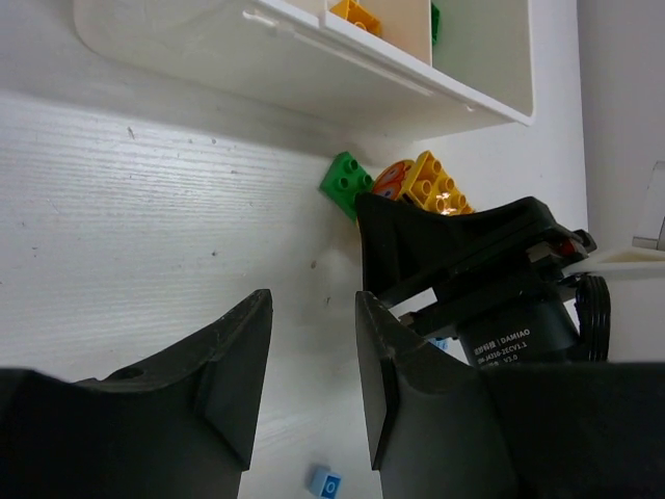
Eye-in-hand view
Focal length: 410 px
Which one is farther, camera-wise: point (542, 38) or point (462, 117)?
Point (542, 38)

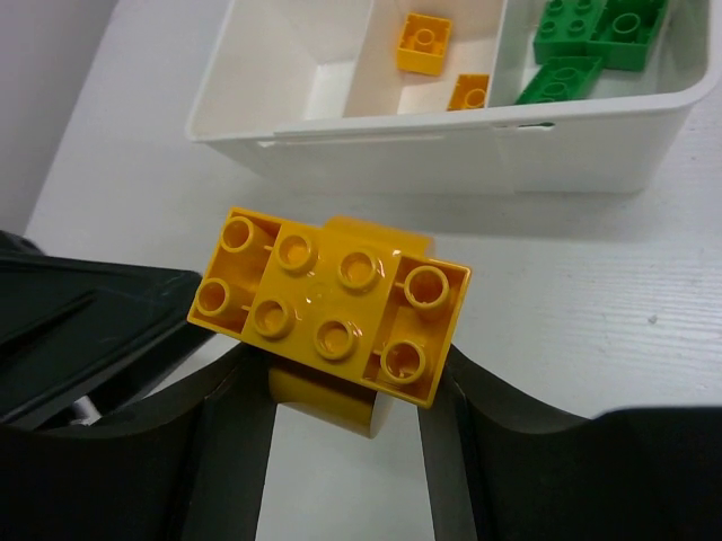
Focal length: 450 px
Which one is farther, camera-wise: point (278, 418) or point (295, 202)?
Point (295, 202)

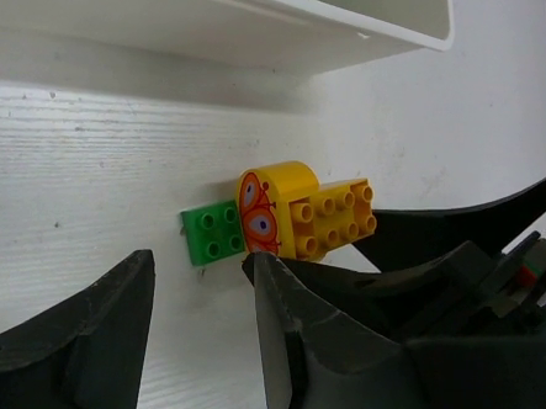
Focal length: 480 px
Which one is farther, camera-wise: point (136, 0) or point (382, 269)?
Point (382, 269)

